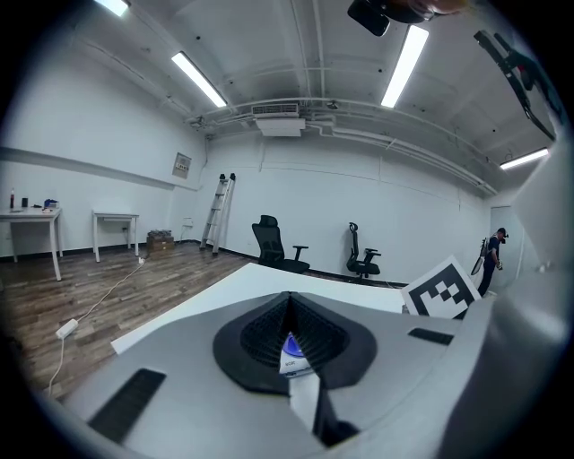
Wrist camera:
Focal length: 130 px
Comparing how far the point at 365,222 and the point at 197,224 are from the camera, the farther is the point at 197,224.
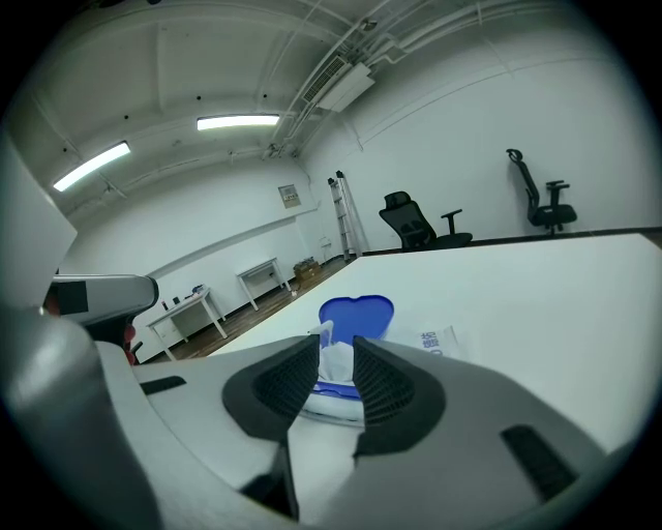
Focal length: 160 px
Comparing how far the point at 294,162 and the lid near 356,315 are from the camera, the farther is the point at 294,162.
